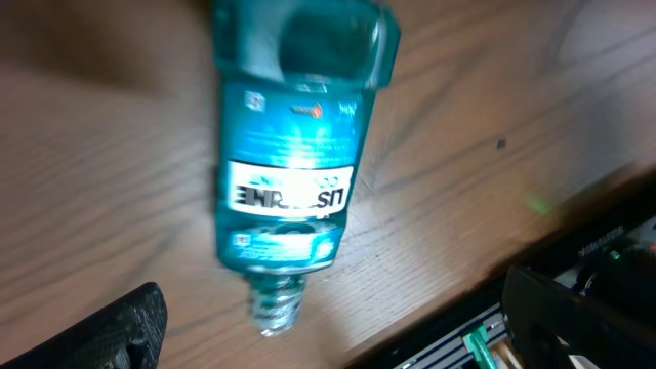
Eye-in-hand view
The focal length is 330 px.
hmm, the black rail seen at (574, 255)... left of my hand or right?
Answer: right
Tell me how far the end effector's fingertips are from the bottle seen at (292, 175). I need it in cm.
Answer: roughly 7.1 cm
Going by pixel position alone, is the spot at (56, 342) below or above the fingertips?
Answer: below
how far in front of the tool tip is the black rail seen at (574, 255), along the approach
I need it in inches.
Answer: roughly 6.5 in
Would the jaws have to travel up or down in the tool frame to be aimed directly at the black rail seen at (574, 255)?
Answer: down
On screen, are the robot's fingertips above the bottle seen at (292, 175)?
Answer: no
